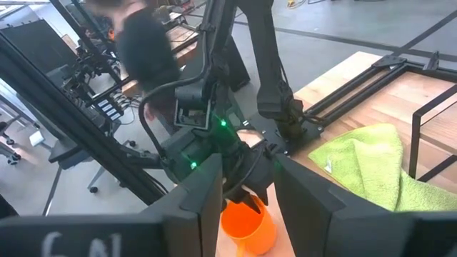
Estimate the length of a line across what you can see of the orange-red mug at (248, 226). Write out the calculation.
True size ≈ 8.3 cm
Edges: (229, 237), (270, 215)
Size in the image = √((270 - 229)² + (237 - 215)²) = 47 px
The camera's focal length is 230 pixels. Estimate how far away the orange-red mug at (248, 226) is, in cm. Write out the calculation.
Depth = focal length · true size / size in the image = 230 · 8.3 / 47 = 40.6 cm
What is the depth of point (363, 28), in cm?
268.6
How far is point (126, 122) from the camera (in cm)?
186.5
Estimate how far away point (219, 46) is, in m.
0.35
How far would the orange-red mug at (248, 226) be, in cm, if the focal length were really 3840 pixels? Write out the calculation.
Depth = focal length · true size / size in the image = 3840 · 8.3 / 47 = 678.1 cm
